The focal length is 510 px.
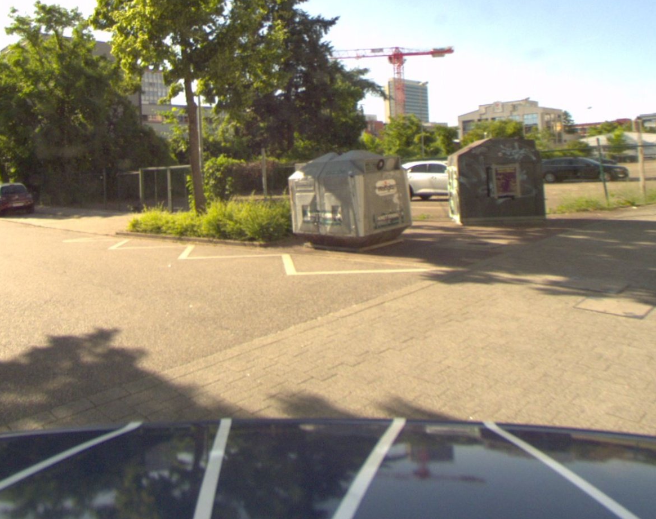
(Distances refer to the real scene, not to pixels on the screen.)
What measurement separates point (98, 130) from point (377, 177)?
2471 cm

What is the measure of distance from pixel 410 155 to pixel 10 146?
137 feet

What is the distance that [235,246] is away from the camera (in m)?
10.2

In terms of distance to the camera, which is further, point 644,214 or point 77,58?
point 77,58

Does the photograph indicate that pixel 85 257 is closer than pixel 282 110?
Yes

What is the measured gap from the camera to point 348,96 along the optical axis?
47499 mm

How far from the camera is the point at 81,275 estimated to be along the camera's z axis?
26.2ft

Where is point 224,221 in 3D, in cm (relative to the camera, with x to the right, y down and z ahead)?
(-221, -76, 1054)

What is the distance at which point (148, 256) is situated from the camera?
9865 mm

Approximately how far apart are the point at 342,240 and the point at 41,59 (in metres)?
25.5

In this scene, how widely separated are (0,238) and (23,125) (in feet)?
52.5

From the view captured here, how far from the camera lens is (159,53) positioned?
9.98 meters

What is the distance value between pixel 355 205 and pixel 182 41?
19.2 ft

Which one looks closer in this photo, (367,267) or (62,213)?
(367,267)

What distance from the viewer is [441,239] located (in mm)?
10587

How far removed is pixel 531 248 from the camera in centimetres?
932

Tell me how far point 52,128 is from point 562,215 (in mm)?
24055

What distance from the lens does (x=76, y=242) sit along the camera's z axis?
1254 cm

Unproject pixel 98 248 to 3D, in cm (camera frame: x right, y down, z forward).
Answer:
(-536, -18, 1129)

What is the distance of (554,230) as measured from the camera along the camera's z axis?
1127cm

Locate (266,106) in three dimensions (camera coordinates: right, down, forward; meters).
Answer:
(-5.25, -12.63, 41.40)

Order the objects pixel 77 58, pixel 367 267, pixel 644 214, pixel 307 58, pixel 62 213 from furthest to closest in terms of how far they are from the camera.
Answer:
1. pixel 307 58
2. pixel 77 58
3. pixel 62 213
4. pixel 644 214
5. pixel 367 267

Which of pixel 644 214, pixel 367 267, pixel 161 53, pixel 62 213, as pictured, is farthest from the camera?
pixel 62 213
